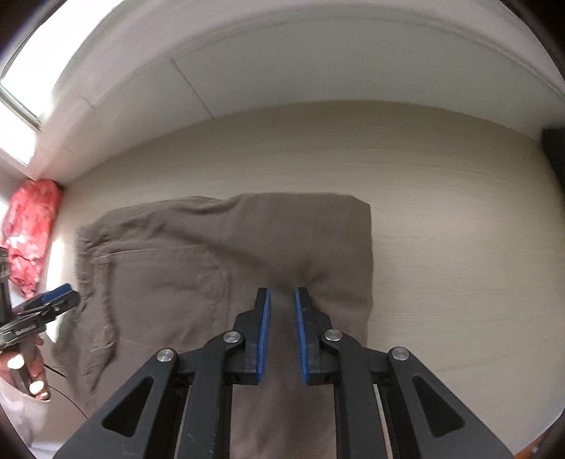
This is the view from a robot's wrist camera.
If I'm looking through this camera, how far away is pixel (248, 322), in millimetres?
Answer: 95
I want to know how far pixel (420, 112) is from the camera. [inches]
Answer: 10.0
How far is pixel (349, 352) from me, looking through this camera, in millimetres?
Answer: 70
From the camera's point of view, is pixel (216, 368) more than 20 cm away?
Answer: nope
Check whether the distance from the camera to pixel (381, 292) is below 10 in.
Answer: yep
